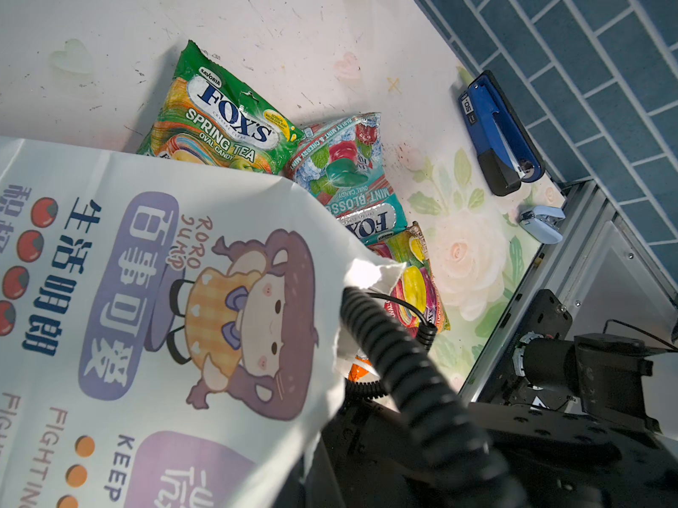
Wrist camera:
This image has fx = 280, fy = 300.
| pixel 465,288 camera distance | 0.421 meters. |
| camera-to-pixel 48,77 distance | 0.242 meters. |
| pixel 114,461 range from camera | 0.086 meters. |
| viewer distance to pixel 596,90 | 0.462 meters. |
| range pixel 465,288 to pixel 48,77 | 0.515 meters. |
